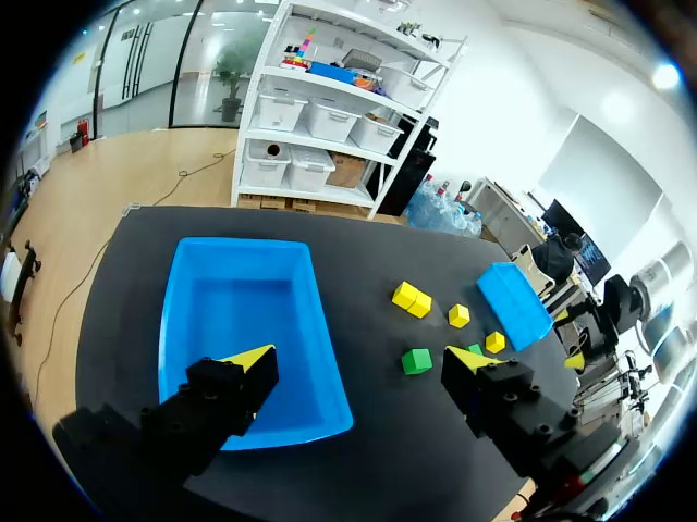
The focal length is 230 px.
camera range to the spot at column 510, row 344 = 17.3 inches
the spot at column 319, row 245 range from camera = 16.0 inches
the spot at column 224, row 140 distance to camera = 71.5 inches
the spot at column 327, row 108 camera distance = 43.6 inches
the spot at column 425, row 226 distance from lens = 78.7 inches
